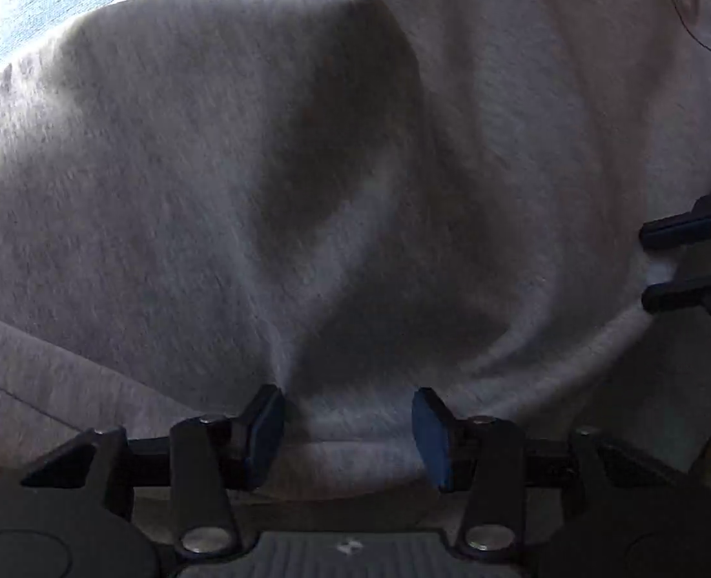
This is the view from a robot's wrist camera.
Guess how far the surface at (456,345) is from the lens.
It's 0.156m away.
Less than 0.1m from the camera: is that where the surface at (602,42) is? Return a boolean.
False
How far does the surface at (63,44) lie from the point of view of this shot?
Roughly 0.126m from the viewpoint.
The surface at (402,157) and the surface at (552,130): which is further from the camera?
The surface at (552,130) is farther.
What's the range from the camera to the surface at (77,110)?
I'd say 0.129m.
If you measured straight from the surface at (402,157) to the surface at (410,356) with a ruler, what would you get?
I'd say 0.061m.
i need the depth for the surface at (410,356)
0.152m from the camera.
